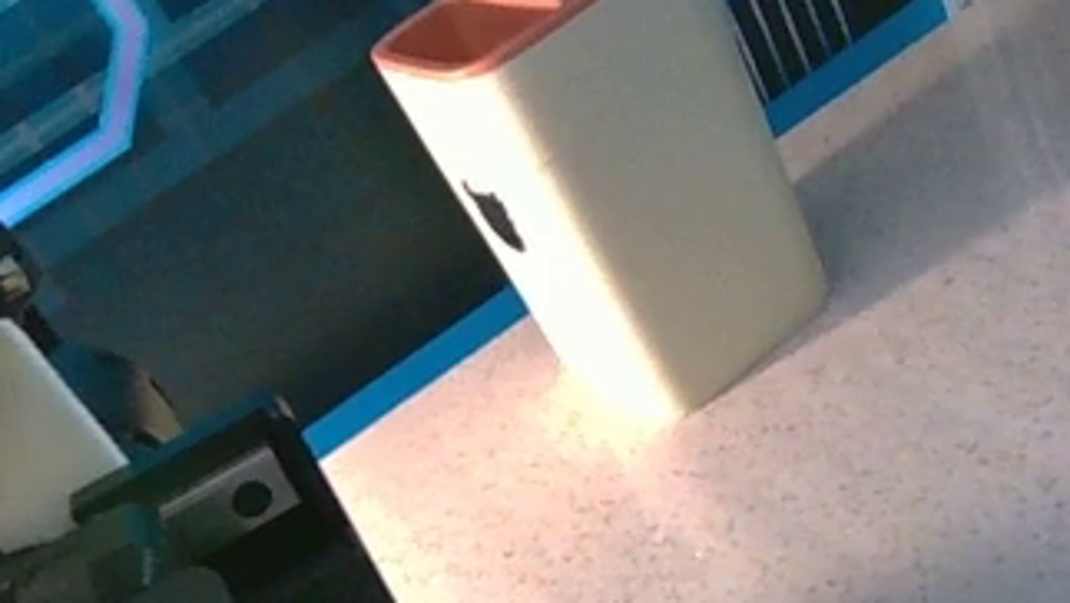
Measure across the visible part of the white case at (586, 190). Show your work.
Physical span ~ 14.1 cm
Edge pixels: (494, 249), (749, 87)
Span in the image = sqrt((749 - 494)**2 + (249 - 87)**2) = 302 px
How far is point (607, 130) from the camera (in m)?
0.556
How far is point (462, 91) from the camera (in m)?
0.543
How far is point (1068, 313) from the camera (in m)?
0.552
